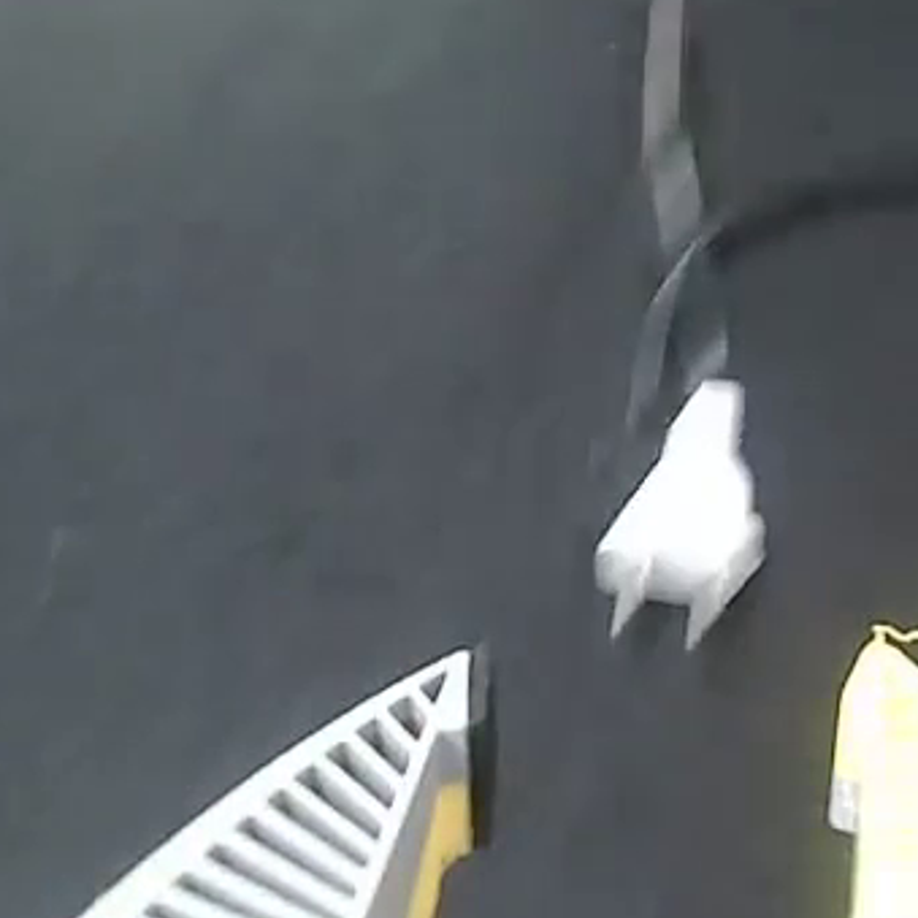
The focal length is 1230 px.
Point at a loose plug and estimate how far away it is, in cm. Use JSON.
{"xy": [686, 526], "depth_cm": 21.0}
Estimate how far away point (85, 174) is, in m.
0.261
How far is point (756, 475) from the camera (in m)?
0.220
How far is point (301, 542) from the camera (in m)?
0.216
